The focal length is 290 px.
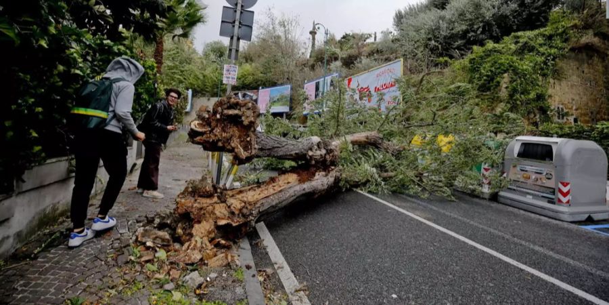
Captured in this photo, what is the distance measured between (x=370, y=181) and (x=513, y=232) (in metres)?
2.46

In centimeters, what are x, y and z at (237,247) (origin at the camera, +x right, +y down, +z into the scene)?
(-73, 104, 314)

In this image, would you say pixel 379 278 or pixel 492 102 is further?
pixel 492 102

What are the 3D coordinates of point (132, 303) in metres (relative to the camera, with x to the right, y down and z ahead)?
(-1.21, 1.06, 2.01)

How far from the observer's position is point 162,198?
4.73 meters

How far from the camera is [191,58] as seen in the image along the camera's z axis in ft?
102

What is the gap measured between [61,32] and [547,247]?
5.55 metres

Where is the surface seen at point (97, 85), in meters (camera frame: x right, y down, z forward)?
(-2.03, -0.66, 2.80)

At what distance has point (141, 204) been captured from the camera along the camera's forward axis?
425 centimetres

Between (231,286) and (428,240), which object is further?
(428,240)

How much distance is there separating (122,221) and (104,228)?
0.44 metres

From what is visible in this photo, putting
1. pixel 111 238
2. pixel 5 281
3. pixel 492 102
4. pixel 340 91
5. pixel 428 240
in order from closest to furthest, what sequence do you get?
pixel 5 281
pixel 111 238
pixel 428 240
pixel 340 91
pixel 492 102

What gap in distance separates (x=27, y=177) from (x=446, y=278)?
414cm

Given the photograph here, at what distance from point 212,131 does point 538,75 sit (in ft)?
42.1

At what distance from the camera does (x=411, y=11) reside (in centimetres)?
1989

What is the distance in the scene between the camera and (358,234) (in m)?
3.71

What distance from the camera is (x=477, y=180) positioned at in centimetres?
602

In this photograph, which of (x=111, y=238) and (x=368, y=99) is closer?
(x=111, y=238)

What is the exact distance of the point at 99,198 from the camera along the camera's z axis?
445 centimetres

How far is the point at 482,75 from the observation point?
1112cm

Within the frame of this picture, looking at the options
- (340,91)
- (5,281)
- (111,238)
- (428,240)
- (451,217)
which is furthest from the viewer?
(340,91)

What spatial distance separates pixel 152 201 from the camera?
4.46 m

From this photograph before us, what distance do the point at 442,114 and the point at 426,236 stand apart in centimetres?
335
